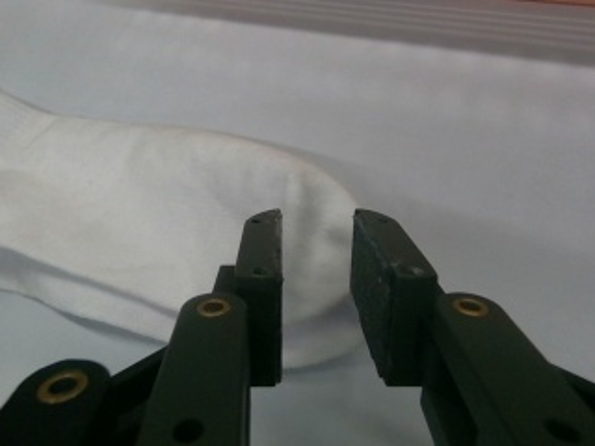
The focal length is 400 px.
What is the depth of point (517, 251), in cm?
13.5
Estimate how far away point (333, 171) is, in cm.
16.0
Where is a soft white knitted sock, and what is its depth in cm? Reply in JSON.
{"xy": [88, 210], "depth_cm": 15.7}
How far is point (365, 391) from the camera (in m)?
0.129
